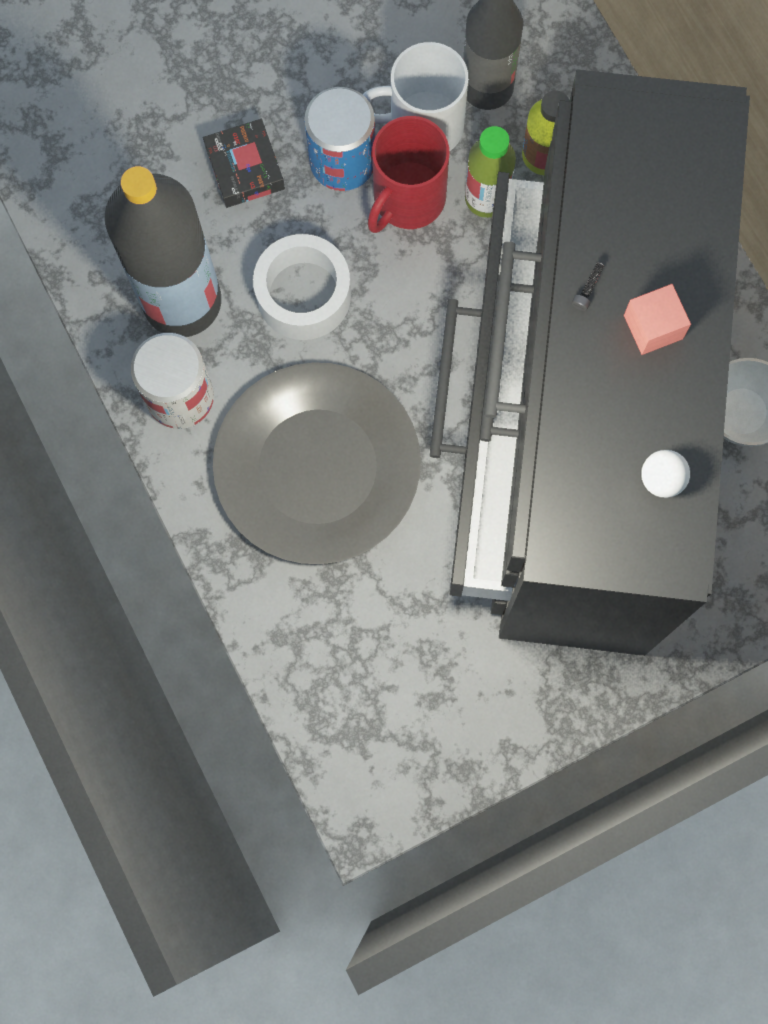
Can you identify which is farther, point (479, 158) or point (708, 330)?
point (479, 158)

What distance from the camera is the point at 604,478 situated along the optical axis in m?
1.372

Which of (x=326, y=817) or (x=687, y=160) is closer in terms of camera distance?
(x=687, y=160)

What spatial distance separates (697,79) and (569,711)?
37.14 inches

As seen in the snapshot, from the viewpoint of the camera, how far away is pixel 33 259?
1786mm

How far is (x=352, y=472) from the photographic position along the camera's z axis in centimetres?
172.6

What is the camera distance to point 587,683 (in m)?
1.679

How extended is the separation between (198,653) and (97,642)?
560 millimetres

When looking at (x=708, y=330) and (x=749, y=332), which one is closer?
(x=708, y=330)

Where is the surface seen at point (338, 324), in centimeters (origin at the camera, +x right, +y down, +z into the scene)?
(-5.0, -20.5, 176.5)

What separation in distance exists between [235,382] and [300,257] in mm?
155

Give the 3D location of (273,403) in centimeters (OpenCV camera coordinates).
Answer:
(-11.9, -11.7, 173.6)

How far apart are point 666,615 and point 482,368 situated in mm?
318

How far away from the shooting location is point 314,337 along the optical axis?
176.0 cm

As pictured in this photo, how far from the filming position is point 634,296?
1408 mm

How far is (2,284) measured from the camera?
2.557 m

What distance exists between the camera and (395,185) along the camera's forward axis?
1.684m
